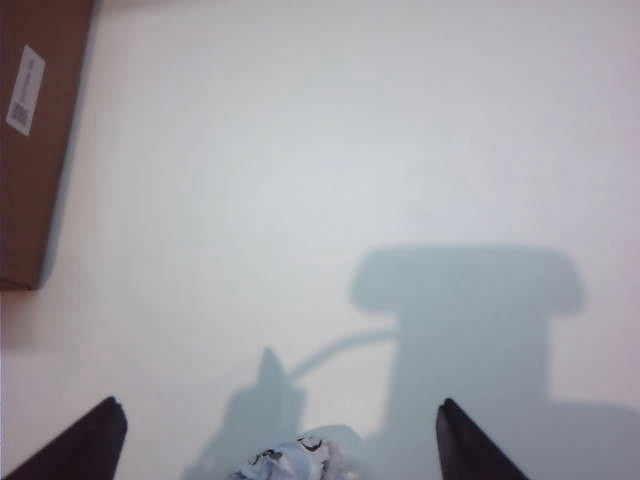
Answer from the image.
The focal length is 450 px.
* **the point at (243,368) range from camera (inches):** 7.4
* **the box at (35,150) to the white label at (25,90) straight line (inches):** 1.1
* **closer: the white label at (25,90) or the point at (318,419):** point at (318,419)
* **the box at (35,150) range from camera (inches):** 8.6
